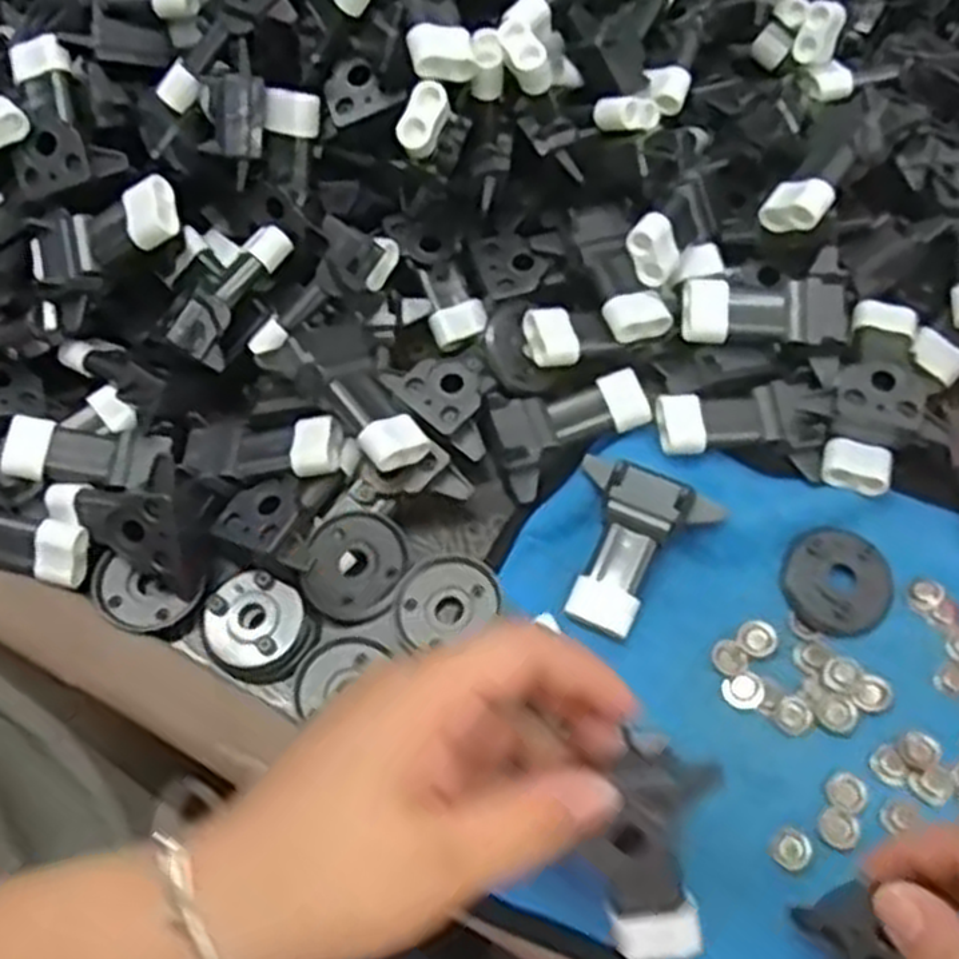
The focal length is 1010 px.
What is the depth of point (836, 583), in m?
0.380
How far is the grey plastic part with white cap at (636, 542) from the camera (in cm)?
38.5
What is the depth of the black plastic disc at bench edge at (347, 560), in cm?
39.1
